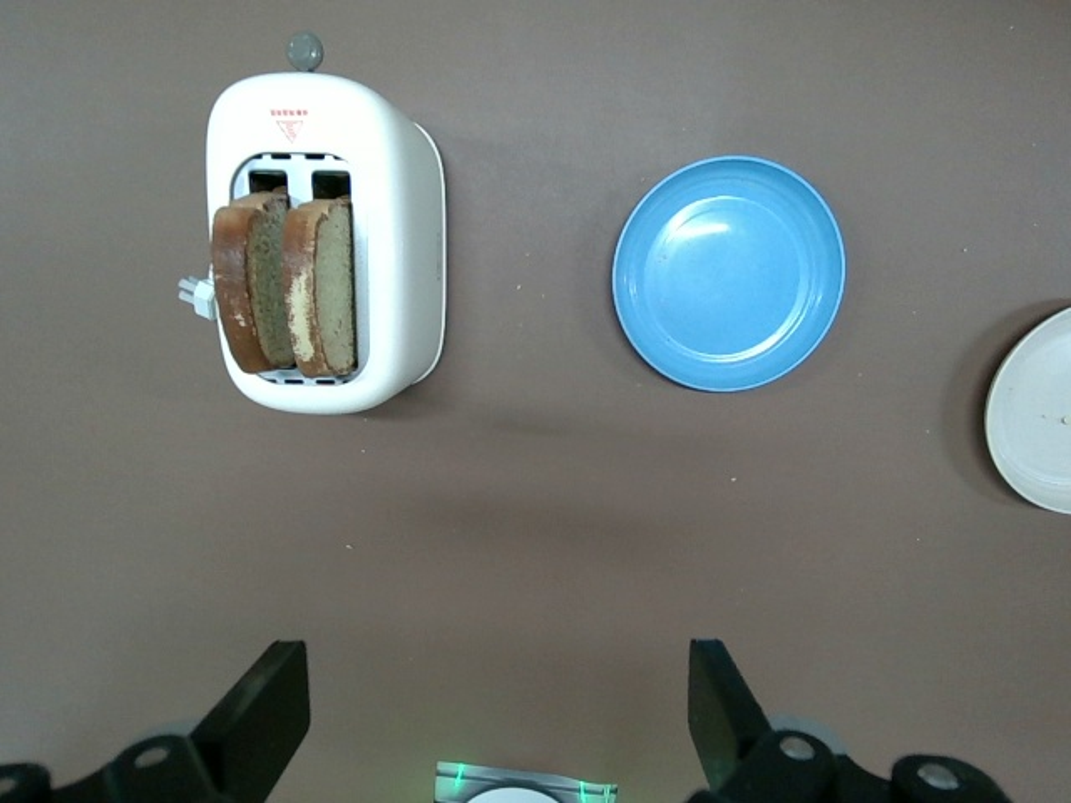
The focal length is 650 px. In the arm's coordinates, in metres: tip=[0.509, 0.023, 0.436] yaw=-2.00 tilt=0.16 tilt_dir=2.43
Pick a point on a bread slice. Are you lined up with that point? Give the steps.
Bread slice: at (318, 235)
Going straight down, the gripper lands at: (550, 361)
Offset right in the image ≈ -0.123 m
Offset up in the image ≈ 0.111 m
Image right, in the arm's axes = (cos(yaw), sin(yaw)) = (cos(-2.00), sin(-2.00)) = (-0.416, -0.909)
Image up, in the arm's axes = (-sin(yaw), cos(yaw)) = (0.909, -0.416)
Move = offset right × image right + offset up × image up = -0.123 × (-0.416, -0.909) + 0.111 × (0.909, -0.416) = (0.152, 0.066) m
Target = tip + move = (0.509, 0.023) + (0.152, 0.066) = (0.661, 0.089) m
Distance to move = √(0.152² + 0.066²) = 0.166 m
Lined up (within 0.02 m)? 0.166 ≥ 0.02, so no
